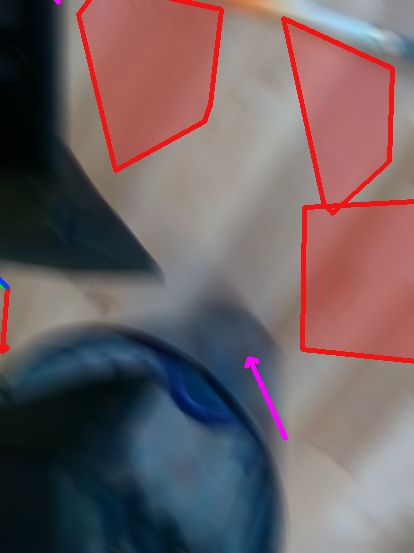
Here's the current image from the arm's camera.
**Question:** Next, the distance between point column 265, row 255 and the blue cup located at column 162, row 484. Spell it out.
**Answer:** thirteen centimetres

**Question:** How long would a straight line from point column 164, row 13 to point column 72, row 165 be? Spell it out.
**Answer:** nineteen centimetres

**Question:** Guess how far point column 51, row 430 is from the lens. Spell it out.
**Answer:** seven centimetres

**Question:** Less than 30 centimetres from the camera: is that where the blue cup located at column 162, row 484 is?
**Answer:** yes

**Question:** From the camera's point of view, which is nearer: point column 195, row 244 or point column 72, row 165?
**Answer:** point column 72, row 165

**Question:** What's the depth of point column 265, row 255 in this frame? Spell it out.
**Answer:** twenty centimetres

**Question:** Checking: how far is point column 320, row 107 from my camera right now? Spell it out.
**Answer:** nineteen centimetres

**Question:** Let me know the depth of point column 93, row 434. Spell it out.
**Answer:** seven centimetres

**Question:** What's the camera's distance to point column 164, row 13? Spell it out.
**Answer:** twenty centimetres

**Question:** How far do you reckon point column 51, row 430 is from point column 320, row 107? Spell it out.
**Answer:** eighteen centimetres

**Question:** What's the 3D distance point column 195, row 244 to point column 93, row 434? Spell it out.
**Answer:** fifteen centimetres

